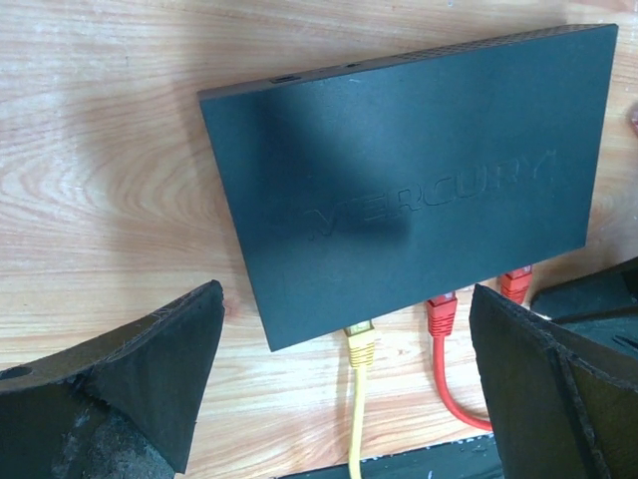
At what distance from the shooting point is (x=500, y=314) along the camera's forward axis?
0.382 ft

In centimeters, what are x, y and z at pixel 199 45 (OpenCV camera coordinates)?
(-3.9, -6.5, 14.6)

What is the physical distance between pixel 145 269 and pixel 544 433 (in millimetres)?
147

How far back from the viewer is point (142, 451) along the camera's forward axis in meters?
0.09

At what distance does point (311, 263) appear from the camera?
16.3cm

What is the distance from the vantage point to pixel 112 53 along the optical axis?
0.463 feet

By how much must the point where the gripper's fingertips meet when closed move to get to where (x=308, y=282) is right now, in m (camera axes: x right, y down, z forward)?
(-0.013, -0.002, 0.017)

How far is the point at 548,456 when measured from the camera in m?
0.09

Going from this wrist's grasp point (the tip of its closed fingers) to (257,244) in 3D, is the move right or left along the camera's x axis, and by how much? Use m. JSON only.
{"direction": "left", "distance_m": 0.030}

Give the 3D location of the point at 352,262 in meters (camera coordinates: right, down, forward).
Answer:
(0.013, 0.009, 0.168)

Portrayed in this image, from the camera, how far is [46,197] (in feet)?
0.50

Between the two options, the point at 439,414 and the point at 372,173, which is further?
the point at 439,414

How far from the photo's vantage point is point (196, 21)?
0.14 m

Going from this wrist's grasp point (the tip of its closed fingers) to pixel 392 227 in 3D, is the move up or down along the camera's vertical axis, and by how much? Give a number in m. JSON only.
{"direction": "up", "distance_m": 0.024}

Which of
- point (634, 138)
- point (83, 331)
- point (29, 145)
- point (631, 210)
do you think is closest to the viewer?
point (29, 145)

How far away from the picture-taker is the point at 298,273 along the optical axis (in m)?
0.16

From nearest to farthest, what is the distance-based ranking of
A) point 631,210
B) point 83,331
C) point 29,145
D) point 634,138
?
point 29,145 < point 83,331 < point 634,138 < point 631,210

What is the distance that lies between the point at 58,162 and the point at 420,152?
0.12m

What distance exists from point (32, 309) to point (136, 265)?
0.132ft

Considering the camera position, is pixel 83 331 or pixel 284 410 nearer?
pixel 83 331

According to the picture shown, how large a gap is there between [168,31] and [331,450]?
22.3 cm

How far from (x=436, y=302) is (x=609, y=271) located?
0.10 m

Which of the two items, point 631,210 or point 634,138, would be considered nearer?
point 634,138

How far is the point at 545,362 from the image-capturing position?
90 millimetres

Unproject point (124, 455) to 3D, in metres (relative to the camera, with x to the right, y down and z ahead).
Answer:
(-0.038, 0.042, 0.086)

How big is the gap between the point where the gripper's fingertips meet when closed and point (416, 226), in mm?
43

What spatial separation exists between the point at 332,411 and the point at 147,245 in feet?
0.44
